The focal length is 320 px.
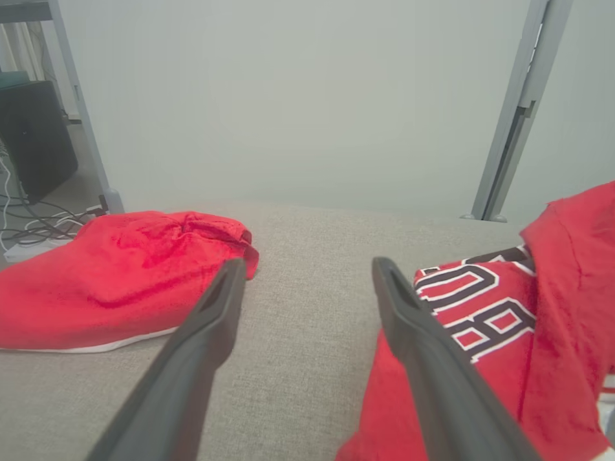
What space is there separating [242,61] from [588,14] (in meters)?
0.665

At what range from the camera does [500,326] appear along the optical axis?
0.597ft

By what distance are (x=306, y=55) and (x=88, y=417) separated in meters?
0.682

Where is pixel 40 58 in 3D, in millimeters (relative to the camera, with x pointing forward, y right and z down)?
(2357, -1986, -1283)

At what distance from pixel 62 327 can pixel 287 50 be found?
63.2 cm

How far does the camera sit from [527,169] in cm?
70.1

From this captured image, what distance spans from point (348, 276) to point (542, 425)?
0.194 metres

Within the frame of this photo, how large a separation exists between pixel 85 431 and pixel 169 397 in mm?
202

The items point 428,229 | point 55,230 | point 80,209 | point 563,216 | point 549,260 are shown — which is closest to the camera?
point 549,260

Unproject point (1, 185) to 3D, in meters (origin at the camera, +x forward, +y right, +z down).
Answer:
(1.258, -1.226, -0.180)

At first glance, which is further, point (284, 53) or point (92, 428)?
point (284, 53)

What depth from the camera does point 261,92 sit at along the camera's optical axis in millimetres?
709

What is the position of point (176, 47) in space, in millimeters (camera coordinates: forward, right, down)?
(693, -279, -392)

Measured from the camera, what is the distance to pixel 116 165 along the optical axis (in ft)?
2.809

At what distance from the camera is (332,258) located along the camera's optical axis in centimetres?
34.9

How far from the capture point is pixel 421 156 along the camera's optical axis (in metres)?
0.717

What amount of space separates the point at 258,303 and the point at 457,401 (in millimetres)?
241

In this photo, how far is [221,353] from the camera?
3.10 inches

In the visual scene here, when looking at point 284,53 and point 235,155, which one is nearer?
point 284,53

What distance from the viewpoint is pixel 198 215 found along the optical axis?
34.2 cm

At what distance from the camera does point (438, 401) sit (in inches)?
2.37

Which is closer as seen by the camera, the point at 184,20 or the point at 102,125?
the point at 184,20

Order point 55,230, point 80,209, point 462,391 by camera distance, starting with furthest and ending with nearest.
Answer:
point 80,209, point 55,230, point 462,391
